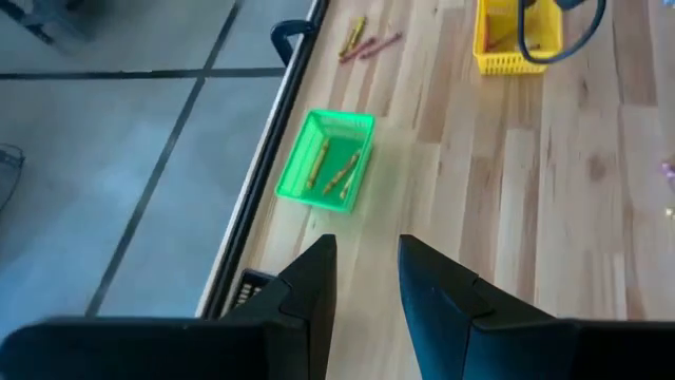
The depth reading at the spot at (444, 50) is 2 ft.
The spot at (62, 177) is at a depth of 7 ft.
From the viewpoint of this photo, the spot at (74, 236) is 6 ft away.
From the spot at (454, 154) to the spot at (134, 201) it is 6 ft.
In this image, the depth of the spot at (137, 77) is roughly 8 ft.
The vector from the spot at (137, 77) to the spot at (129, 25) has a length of 2 ft.
